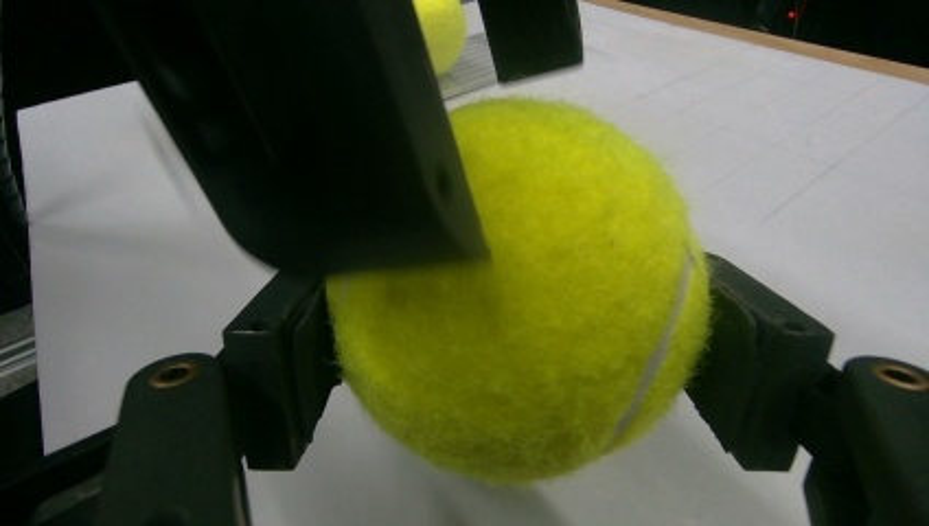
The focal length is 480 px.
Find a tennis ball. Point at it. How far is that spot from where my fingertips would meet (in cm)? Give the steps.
Where the fingertips would meet: pixel (501, 299), depth ≈ 11.2 cm
Tennis ball: pixel (518, 356), depth ≈ 5.0 cm
Ahead = object depth - fingertip depth = 5.0 - 11.2 = -6.2 cm
Right of the fingertips ≈ -0.3 cm
Down from the fingertips ≈ 0.1 cm
Distance = sqrt(ahead^2 + right^2 + down^2) = sqrt((-6.2)^2 + (-0.3)^2 + 0.1^2) = 6.2 cm
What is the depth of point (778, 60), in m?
0.355
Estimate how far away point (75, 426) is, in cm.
14.7
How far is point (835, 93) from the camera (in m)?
0.309
